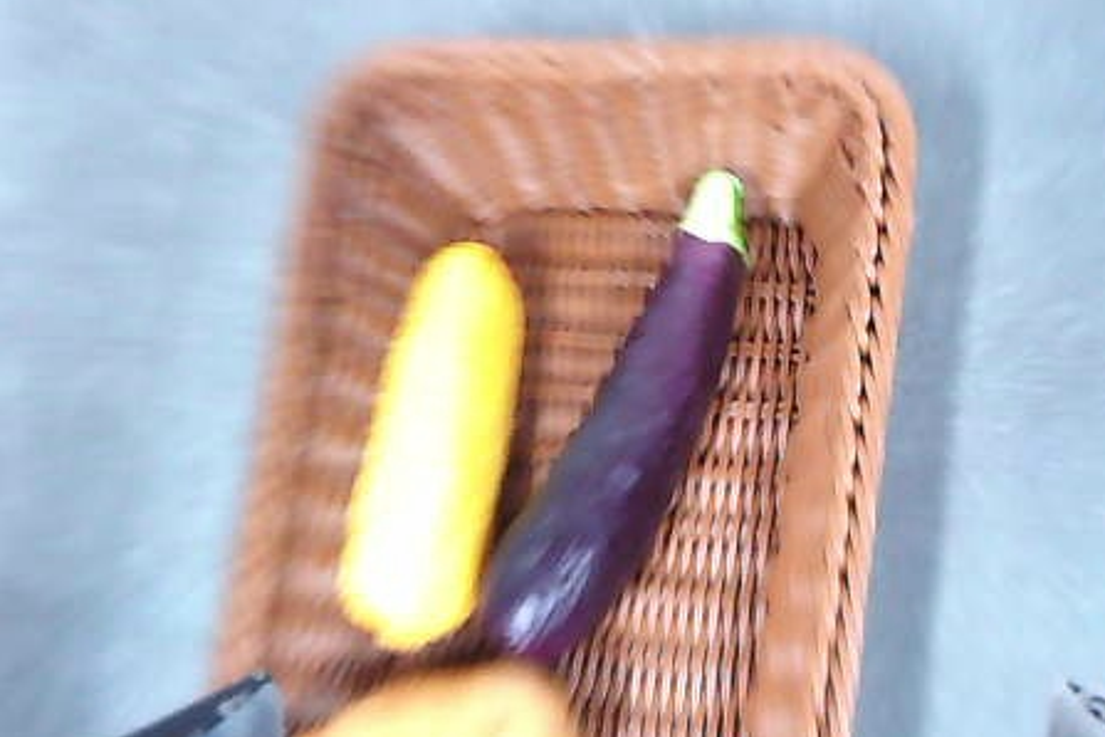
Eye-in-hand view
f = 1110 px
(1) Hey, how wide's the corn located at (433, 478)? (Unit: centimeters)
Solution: 4.4 cm.
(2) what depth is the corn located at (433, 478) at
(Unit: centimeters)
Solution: 34.4 cm.
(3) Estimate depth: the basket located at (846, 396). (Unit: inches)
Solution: 12.2 in.
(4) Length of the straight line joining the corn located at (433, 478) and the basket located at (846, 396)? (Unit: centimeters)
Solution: 12.9 cm.
